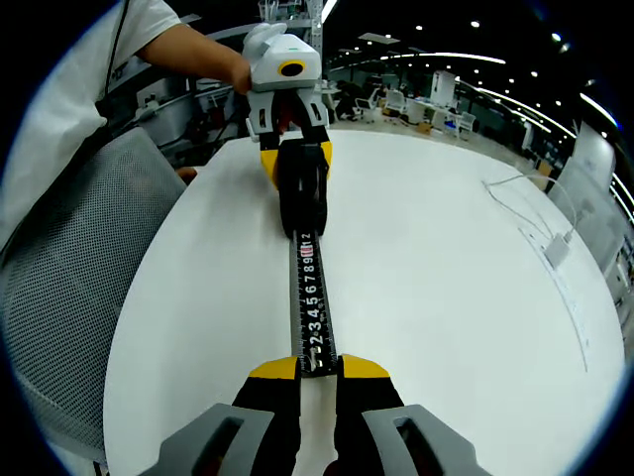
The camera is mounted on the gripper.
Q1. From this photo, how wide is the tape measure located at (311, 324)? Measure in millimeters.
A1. 25 millimeters

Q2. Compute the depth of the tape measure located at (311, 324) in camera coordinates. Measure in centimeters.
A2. 13.1 centimeters

